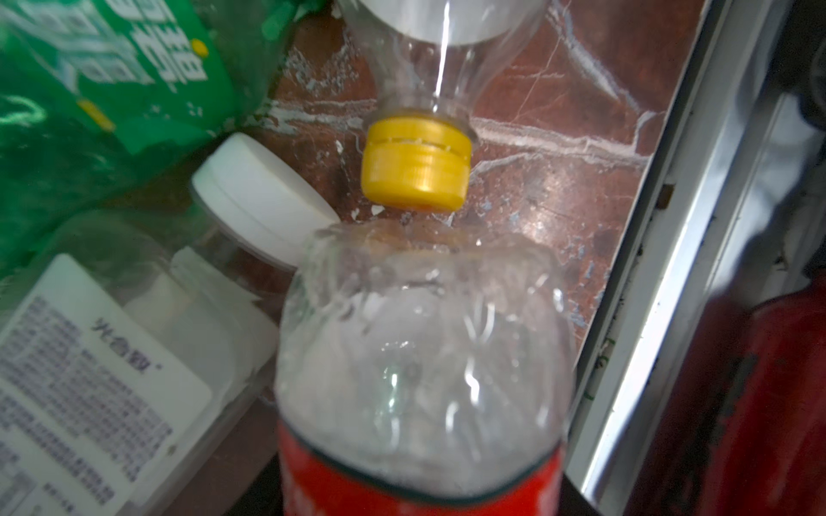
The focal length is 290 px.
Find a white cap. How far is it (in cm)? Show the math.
Location: (254, 192)
Edges: (212, 154), (303, 240)
Size in pixels = √((303 − 212)² + (240 − 154)²) = 125 px
Physical size ≈ 3.1 cm
Depth = focal length × physical size ÷ size in pixels = 290 × 3.1 ÷ 125 = 7.2 cm
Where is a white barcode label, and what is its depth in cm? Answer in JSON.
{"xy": [101, 400], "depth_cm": 7.7}
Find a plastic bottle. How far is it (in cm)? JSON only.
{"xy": [437, 47], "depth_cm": 7.0}
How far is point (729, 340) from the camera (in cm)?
11.4
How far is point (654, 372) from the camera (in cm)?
11.6
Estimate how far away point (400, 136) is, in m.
0.071
